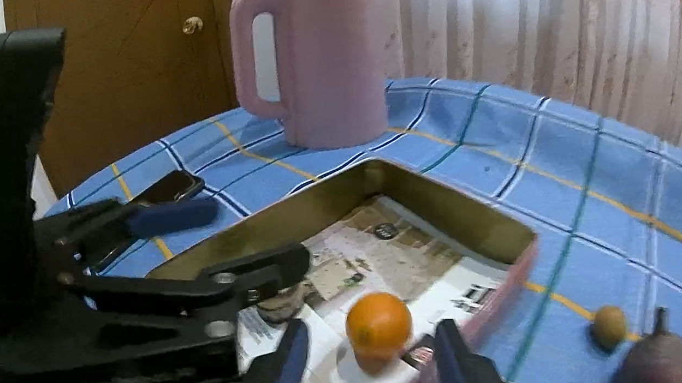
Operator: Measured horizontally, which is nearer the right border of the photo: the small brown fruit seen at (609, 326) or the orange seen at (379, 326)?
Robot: The small brown fruit
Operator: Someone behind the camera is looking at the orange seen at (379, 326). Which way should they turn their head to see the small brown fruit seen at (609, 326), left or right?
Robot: Right
